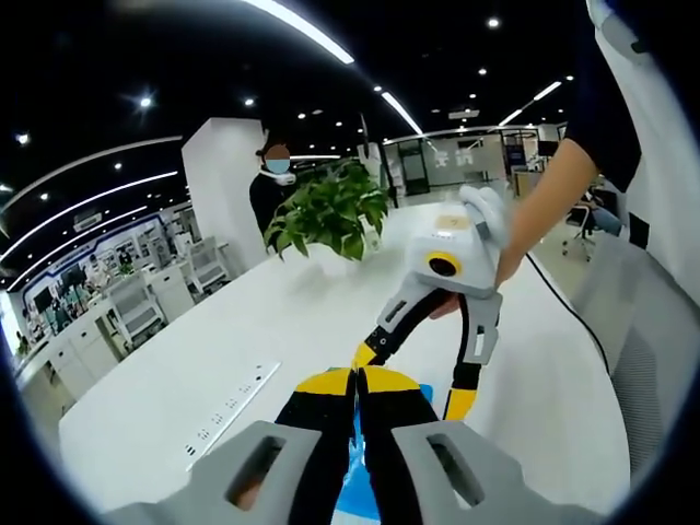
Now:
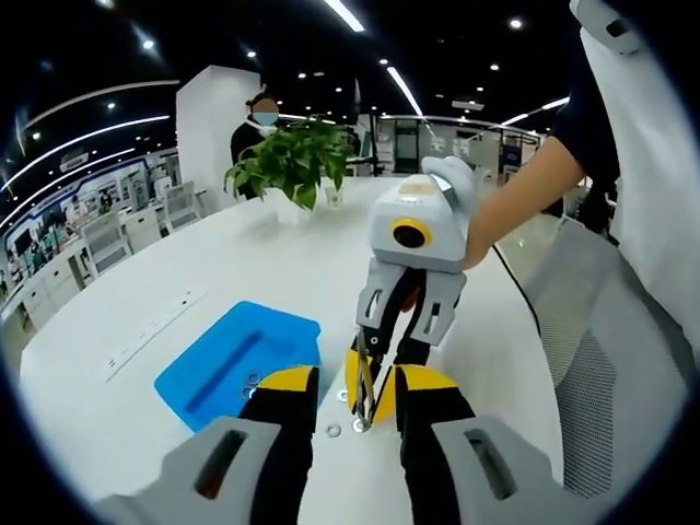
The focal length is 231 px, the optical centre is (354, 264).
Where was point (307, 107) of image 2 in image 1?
[311, 146]
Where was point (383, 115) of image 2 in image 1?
[385, 141]
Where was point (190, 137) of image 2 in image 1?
[202, 190]
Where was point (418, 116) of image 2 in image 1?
[418, 135]
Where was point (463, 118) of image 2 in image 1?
[461, 128]
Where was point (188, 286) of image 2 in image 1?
[255, 357]
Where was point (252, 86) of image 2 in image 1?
[254, 133]
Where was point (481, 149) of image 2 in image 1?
[484, 154]
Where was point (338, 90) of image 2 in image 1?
[338, 124]
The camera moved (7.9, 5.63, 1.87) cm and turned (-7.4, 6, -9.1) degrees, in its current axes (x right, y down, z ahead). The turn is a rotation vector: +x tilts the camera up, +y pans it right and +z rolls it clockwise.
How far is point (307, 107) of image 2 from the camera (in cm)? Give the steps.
In image 1: (311, 146)
Lens distortion: too large to triangulate
Depth ≈ 431.9 cm
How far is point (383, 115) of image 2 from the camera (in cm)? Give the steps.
In image 1: (385, 141)
Lens distortion: too large to triangulate
Depth ≈ 467.7 cm
